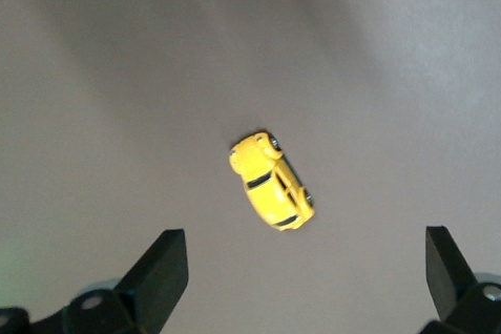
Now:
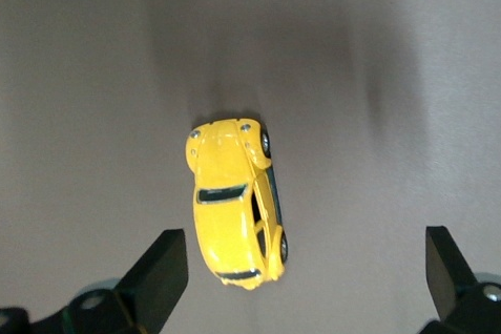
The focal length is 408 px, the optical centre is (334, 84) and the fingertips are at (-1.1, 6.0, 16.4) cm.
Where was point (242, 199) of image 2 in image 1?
[271, 179]
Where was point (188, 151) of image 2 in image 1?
[232, 163]
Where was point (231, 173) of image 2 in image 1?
[260, 167]
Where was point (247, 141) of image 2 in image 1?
[263, 146]
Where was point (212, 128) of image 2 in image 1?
[241, 146]
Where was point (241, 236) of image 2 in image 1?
[278, 200]
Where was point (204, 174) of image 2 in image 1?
[246, 173]
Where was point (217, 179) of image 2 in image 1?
[254, 173]
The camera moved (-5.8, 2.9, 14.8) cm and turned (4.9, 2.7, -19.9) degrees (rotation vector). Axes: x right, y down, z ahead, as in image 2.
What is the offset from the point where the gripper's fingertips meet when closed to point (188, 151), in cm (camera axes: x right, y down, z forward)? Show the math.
Match in image 1: (232, 163)
Lens distortion: small
Corrected for the turn = (232, 163) rotated by (-4.9, -2.7, 19.9) degrees = (182, 156)
Shift in x = 182 - 188 = -6 px, too small to triangulate
Depth ≈ 23.8 cm
Right of the camera = (x - centre x) × depth / focal length = (188 - 334) × 23.8 / 408 = -8.5 cm
Down from the camera = (y - centre y) × depth / focal length = (151 - 84) × 23.8 / 408 = 3.9 cm
Offset = (right, down, depth) - fingertips = (-8.5, 3.9, 23.8) - (-1.1, 6.0, 16.4) = (-7.4, -2.1, 7.4) cm
Between the fingers? no
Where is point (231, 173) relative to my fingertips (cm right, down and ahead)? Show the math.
Match in image 1: (260, 167)
Lens distortion: small
Corrected for the turn = (260, 167) rotated by (-4.9, -2.7, 19.9) degrees = (208, 170)
Shift in x = 208 - 231 = -23 px
Pixels from centre = 208 - 334 = -126 px
Depth = (focal length × move right - pixels from centre × move ahead) / shift = (408 × (-5.8) - (-126) × 14.8) / (-23) = (-2366.4 - (-1864.8)) / (-23) = -501.6 / (-23) = 21.8 cm
Right of the camera = (x - centre x) × depth / focal length = (231 - 334) × 21.8 / 408 = -5.5 cm
Down from the camera = (y - centre y) × depth / focal length = (173 - 84) × 21.8 / 408 = 4.8 cm
Offset = (right, down, depth) - fingertips = (-5.5, 4.8, 21.8) - (-1.1, 6.0, 16.4) = (-4.4, -1.2, 5.4) cm
Between the fingers? no
